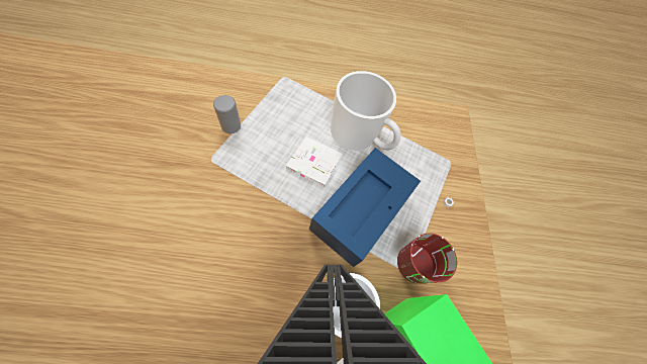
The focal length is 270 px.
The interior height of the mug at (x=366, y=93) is 0.085 m.
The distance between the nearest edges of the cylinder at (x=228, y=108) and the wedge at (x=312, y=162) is 0.100 m.
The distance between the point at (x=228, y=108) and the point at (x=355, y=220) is 0.242 m.
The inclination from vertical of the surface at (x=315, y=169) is 82°.
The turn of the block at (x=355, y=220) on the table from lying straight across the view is 51°.
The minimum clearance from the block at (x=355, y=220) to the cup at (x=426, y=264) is 0.036 m.
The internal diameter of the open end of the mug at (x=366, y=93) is 0.081 m.
